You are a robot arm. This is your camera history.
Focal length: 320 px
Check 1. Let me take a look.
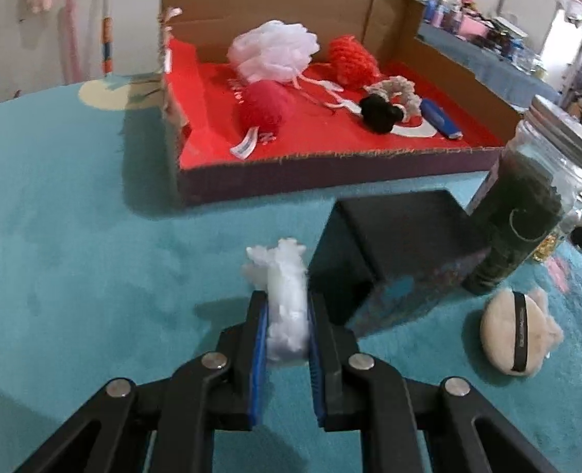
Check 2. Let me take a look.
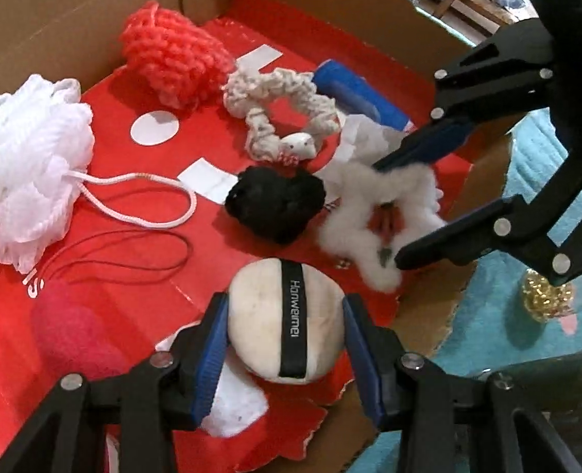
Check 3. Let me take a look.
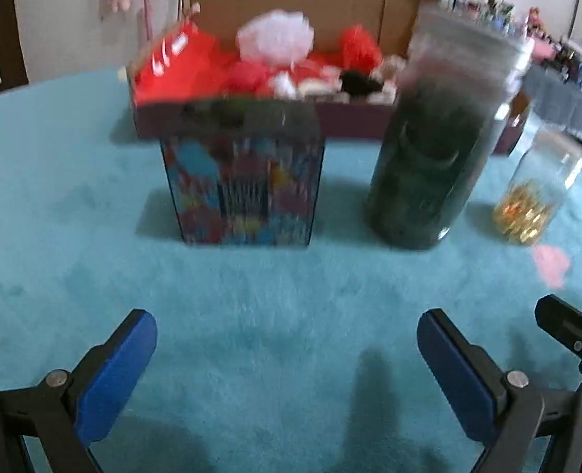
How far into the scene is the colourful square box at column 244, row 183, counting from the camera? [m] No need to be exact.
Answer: 0.14
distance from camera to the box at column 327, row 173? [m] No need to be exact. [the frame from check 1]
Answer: 0.21
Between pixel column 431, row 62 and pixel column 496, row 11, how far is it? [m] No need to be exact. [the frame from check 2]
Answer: 1.85
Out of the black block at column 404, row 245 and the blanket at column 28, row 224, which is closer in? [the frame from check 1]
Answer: black block
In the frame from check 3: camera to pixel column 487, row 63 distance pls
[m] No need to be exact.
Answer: 0.09
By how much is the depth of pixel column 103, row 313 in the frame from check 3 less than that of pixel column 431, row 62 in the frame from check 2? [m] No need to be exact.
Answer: 0.05
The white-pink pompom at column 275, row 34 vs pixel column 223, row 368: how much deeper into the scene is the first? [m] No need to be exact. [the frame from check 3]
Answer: 0.18
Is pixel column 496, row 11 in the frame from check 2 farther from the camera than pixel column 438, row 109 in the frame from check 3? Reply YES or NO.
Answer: YES.
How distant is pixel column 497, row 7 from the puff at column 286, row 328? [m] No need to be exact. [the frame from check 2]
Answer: 2.09
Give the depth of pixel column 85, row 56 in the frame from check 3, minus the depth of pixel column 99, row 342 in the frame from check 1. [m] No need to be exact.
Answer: 0.97
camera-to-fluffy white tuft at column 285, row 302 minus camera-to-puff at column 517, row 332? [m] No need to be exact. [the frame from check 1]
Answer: -0.04
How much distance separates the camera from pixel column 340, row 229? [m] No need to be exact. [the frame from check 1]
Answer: 0.12
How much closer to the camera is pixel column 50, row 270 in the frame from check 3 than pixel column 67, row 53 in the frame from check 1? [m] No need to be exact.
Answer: 0.74
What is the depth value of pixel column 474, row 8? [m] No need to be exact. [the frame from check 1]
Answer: 1.14
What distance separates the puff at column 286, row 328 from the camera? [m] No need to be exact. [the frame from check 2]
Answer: 0.11
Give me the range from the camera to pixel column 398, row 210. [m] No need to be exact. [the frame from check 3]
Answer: 0.16
